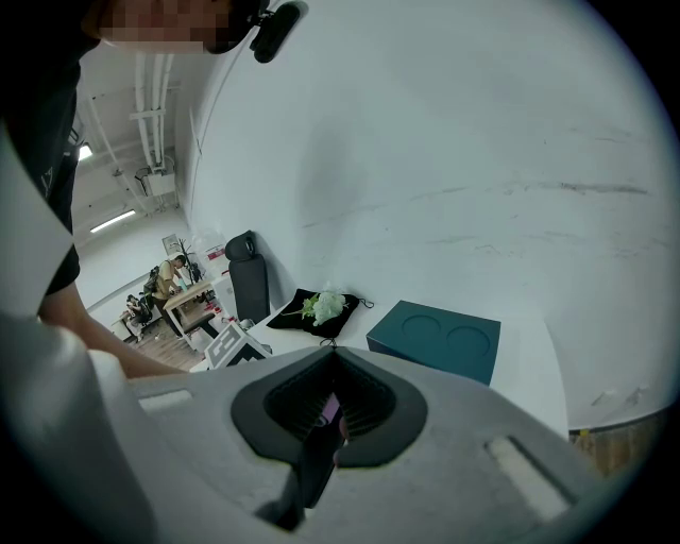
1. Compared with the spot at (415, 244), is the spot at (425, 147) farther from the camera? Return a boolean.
False
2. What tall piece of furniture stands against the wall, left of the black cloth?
A dark high-backed chair
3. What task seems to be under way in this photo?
Handling items on a white table
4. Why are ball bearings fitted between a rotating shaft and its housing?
They reduce friction and support the shaft so that it turns smoothly.
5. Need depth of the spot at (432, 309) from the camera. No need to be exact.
Close to 34 cm.
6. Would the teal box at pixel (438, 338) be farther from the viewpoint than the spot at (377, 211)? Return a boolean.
False
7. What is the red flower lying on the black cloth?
The flower is white, not red
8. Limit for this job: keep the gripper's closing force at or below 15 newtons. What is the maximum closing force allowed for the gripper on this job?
The closing force must not exceed 15 newtons.
